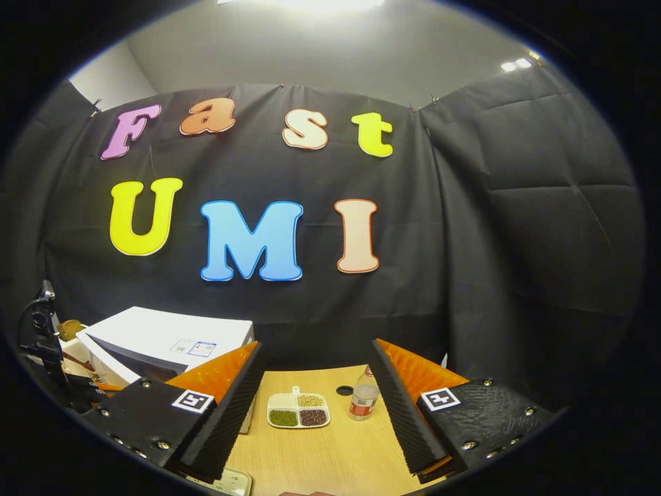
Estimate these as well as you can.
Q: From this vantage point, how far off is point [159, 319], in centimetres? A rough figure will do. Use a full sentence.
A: The distance between the lens and point [159, 319] is 41 cm.
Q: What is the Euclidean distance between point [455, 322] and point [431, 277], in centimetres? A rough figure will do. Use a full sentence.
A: In the real scene, point [455, 322] and point [431, 277] are separated by 22 cm, point to point.
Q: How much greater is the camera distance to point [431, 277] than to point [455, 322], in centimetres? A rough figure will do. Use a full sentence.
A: From the camera, point [431, 277] is more distant than point [455, 322] by 11 cm.
